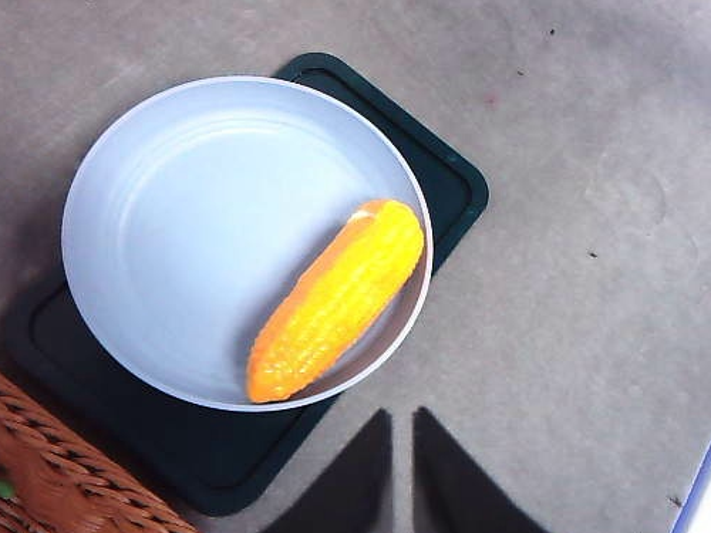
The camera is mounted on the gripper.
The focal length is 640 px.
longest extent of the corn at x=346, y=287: 136 mm
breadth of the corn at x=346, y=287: 46 mm
